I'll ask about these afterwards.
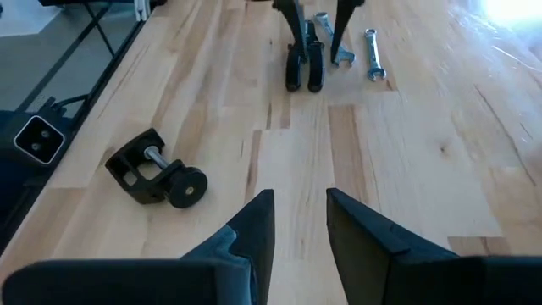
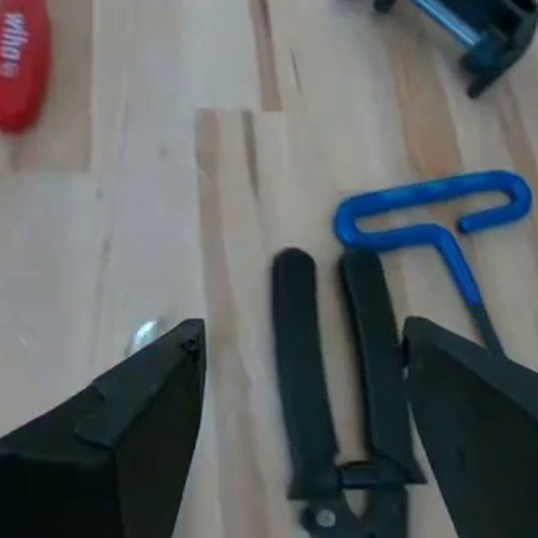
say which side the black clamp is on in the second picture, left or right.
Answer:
Right.
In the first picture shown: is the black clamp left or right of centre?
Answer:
Left.
